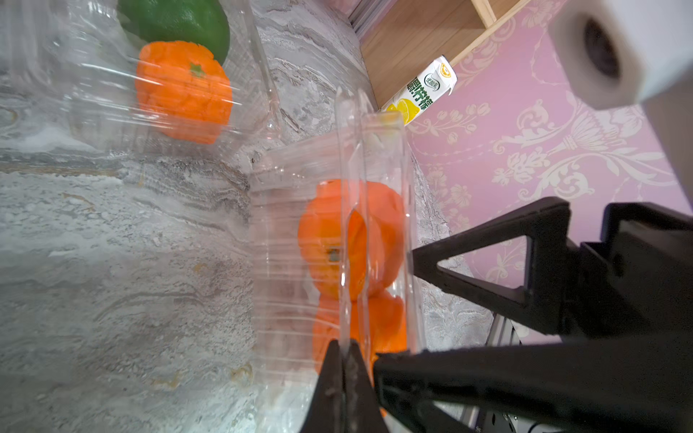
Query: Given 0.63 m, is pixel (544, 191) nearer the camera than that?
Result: Yes.
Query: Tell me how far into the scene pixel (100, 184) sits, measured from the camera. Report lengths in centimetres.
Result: 15.2 cm.
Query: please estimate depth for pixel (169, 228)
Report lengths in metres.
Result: 0.168 m.
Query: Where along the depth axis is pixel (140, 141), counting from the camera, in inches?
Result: 6.9 in.
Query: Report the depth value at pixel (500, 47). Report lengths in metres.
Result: 0.467 m.
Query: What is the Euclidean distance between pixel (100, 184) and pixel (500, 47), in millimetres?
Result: 619 mm.
